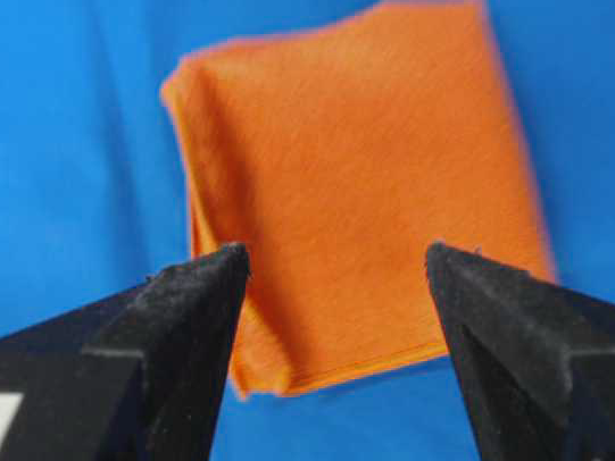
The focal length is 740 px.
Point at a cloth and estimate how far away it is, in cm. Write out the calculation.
Position in the image: (347, 144)
Opposite edges: (313, 30), (404, 365)
Size in the image = sqrt((404 - 313)^2 + (365 - 30)^2) = 347 px
Physical size ≈ 14.7 cm
Distance from the camera = focal length * physical size / size in the image = 740 * 14.7 / 347 = 31.3 cm
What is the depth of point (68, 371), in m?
0.081
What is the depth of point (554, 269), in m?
0.300
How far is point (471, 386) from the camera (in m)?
0.135
